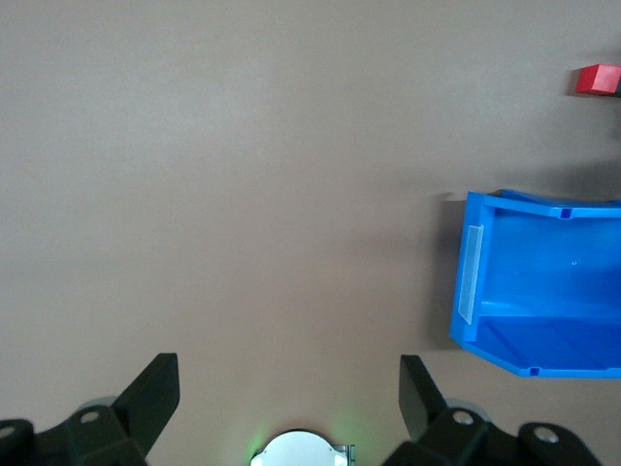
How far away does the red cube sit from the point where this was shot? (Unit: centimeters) 52.1
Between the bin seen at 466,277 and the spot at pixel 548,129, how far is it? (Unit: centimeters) 25.9
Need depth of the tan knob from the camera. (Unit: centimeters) not in frame
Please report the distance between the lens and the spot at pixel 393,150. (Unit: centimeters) 58.2
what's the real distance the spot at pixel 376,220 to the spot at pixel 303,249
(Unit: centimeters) 12.8
